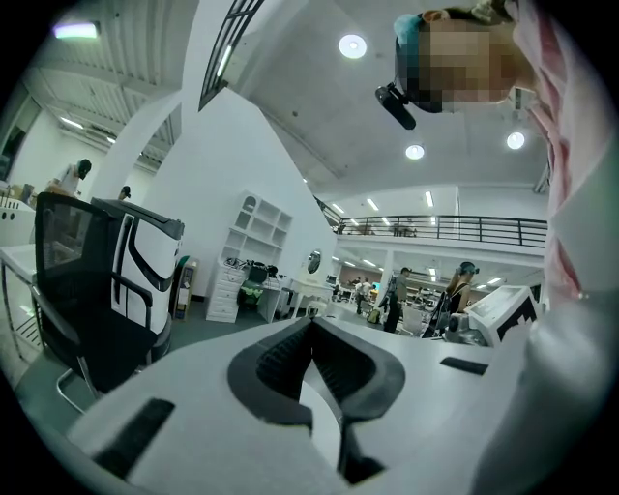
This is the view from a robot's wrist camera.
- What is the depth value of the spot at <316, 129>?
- Around 15.2 feet
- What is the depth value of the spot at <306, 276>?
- Around 10.5 feet
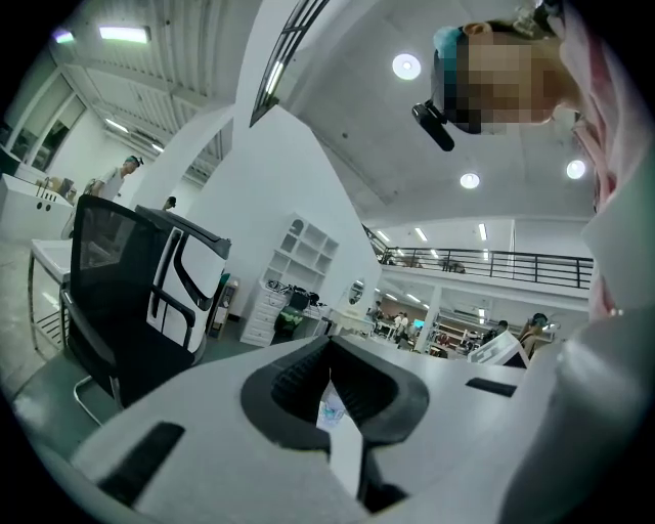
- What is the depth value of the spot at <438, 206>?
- Around 15.8 feet
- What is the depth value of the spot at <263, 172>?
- Around 6.8 feet
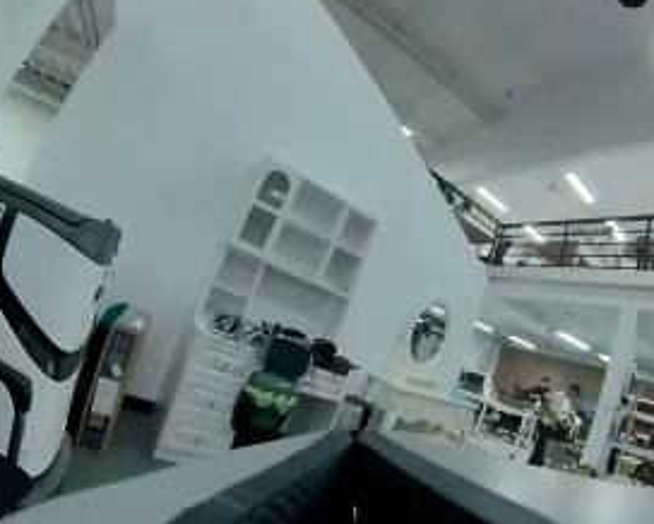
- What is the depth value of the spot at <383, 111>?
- Around 9.4 feet
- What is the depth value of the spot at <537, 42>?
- Around 14.9 feet
